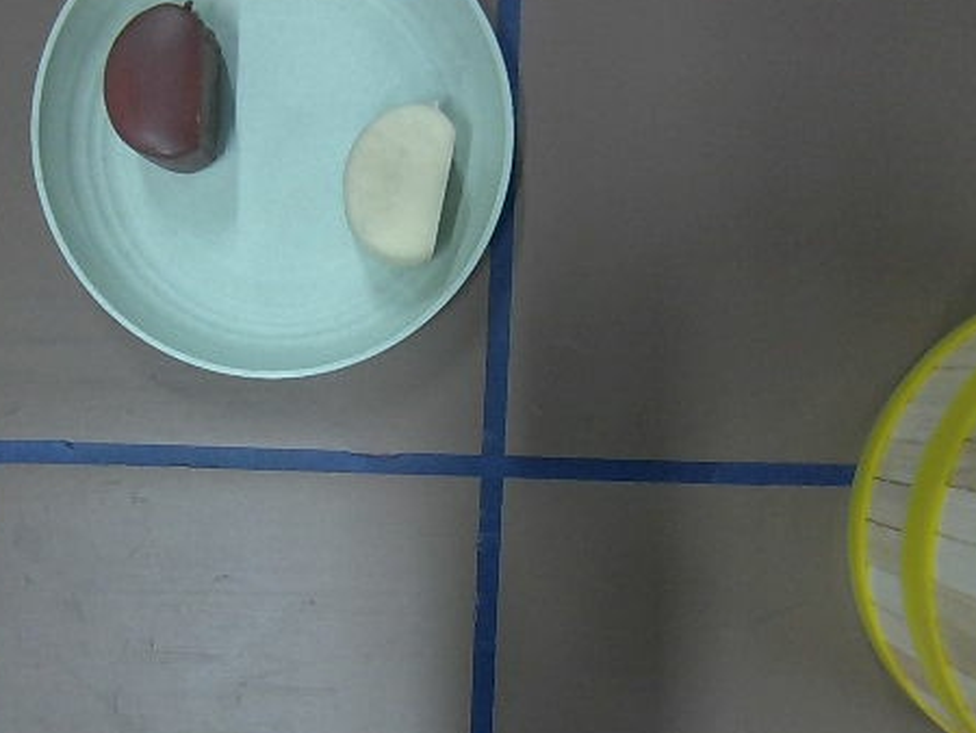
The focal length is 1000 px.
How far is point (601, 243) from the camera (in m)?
0.435
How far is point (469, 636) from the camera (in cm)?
45.1
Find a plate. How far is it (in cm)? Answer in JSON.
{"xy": [259, 302], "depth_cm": 43.9}
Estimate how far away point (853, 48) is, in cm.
42.5
